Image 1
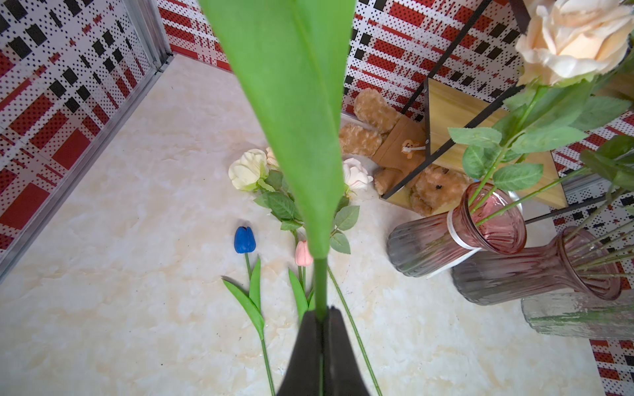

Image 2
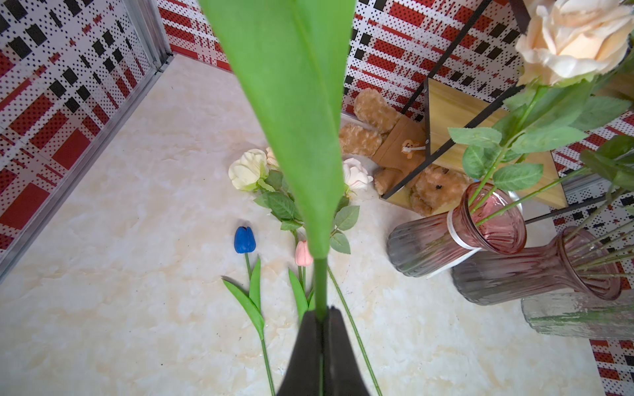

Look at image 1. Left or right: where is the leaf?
right
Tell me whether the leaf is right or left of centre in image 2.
right
